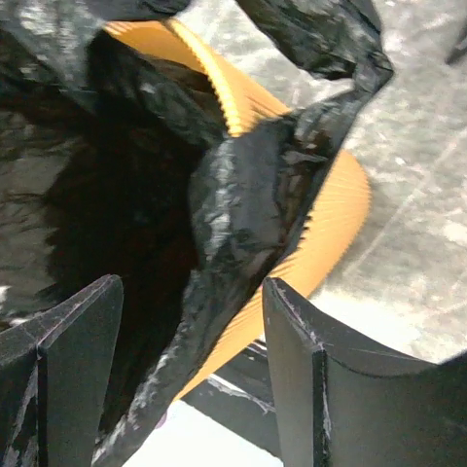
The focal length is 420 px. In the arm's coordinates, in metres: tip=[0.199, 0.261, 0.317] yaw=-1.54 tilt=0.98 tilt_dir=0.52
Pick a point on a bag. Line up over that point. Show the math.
Bag: pixel (78, 177)
Going straight down, the gripper lands at: (195, 283)
Offset right in the image ≈ -0.102 m
Offset up in the image ≈ 0.045 m
Image right, in the arm's axes = (cos(yaw), sin(yaw)) = (cos(-1.54), sin(-1.54)) = (0.031, -1.000)
Image up, in the arm's axes = (-sin(yaw), cos(yaw)) = (1.000, 0.031)
Move = offset right × image right + offset up × image up = -0.102 × (0.031, -1.000) + 0.045 × (1.000, 0.031) = (0.042, 0.103) m
Goal = tip + move = (0.199, 0.261) + (0.042, 0.103) = (0.241, 0.364) m
Distance to move = √(0.042² + 0.103²) = 0.111 m
Lined up to begin with (within 0.02 m)? 0.111 ≥ 0.02, so no
